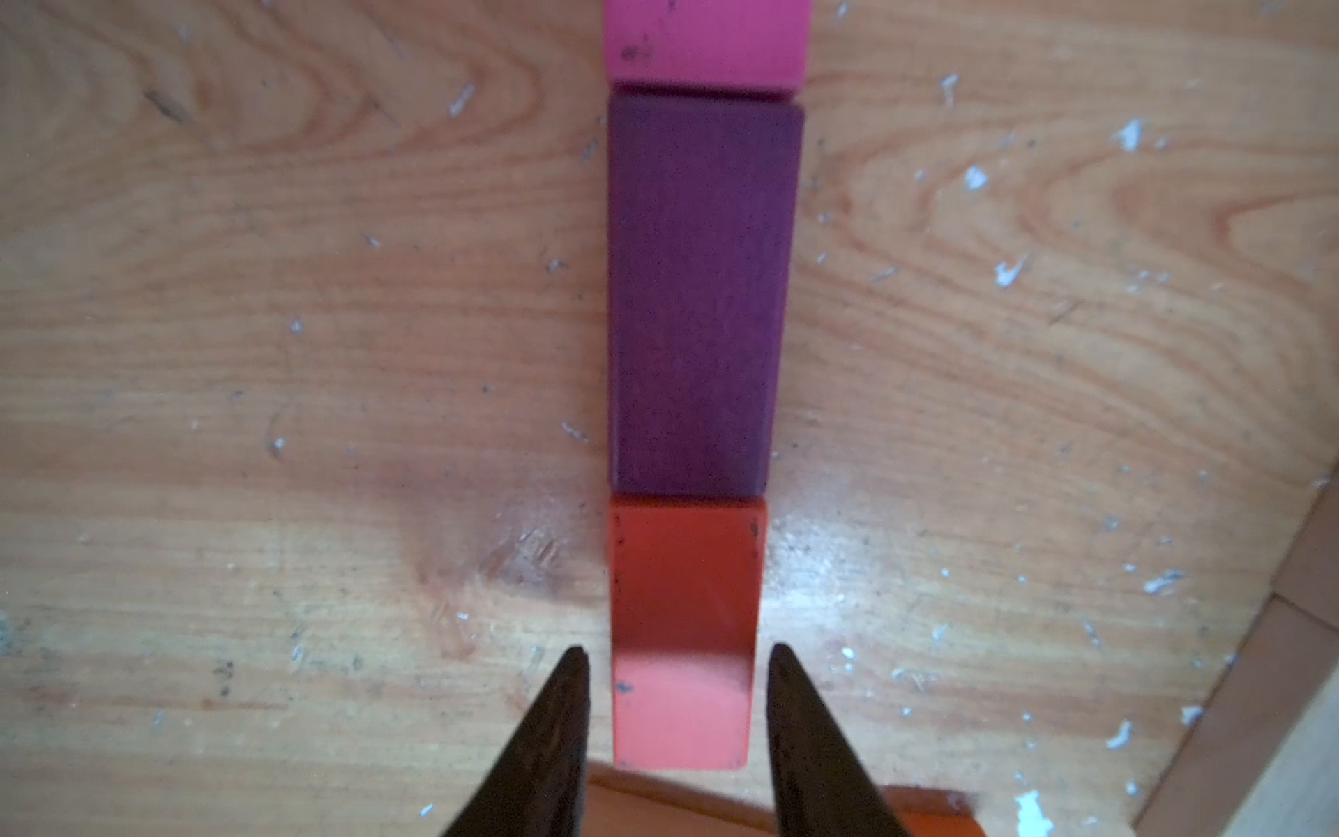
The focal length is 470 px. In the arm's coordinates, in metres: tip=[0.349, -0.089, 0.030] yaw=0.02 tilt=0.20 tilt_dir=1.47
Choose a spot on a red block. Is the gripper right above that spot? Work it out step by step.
Red block: pixel (680, 632)
Going straight down, the gripper lands at: (678, 669)
Gap right in the picture ≈ 0.000 m
Gap up in the picture ≈ 0.012 m
Picture right, in the arm's axes = (cos(yaw), sin(yaw)) = (cos(0.02), sin(0.02)) = (1.000, 0.020)
Picture up, in the arm's axes = (-sin(yaw), cos(yaw)) = (-0.020, 1.000)
Move = gap right · picture right + gap up · picture up = 0.000 · (1.000, 0.020) + 0.012 · (-0.020, 1.000) = (0.000, 0.012) m
New position = tip + move = (0.349, -0.089) + (0.000, 0.012) = (0.349, -0.077) m
Distance to move = √(0.000² + 0.012²) = 0.012 m
Lined up (within 0.02 m)? 0.012 < 0.02, so yes
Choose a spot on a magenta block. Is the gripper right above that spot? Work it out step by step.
Magenta block: pixel (707, 38)
Going straight down, the gripper lands at: (678, 669)
Gap right in the picture ≈ 0.004 m
Gap up in the picture ≈ 0.103 m
Picture right, in the arm's axes = (cos(yaw), sin(yaw)) = (cos(0.02), sin(0.02)) = (1.000, 0.020)
Picture up, in the arm's axes = (-sin(yaw), cos(yaw)) = (-0.020, 1.000)
Move = gap right · picture right + gap up · picture up = 0.004 · (1.000, 0.020) + 0.103 · (-0.020, 1.000) = (0.002, 0.103) m
New position = tip + move = (0.349, -0.089) + (0.002, 0.103) = (0.351, 0.014) m
Distance to move = √(0.002² + 0.103²) = 0.103 m
Lined up (within 0.02 m)? 0.103 ≥ 0.02, so no
